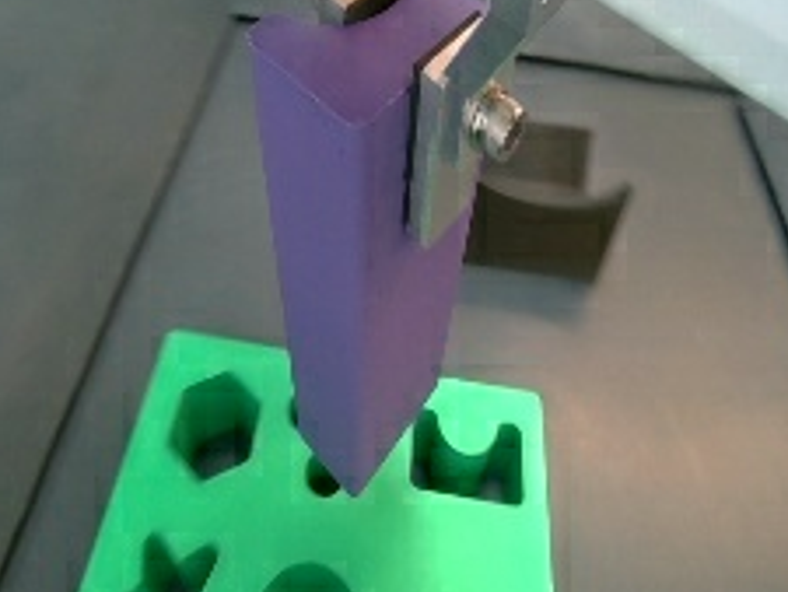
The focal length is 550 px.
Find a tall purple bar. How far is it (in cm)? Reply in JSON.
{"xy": [365, 310], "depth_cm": 15.0}
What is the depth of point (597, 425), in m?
0.37
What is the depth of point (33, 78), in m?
0.34
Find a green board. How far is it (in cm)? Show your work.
Position in the image: (222, 534)
Opposite edges: (103, 530), (548, 530)
Span in the image = 548 - 103 = 445 px
Actual span ≈ 22.9 cm
Distance from the camera = focal length × actual span / span in the image = 550 × 22.9 / 445 = 28.3 cm
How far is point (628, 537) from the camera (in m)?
0.33
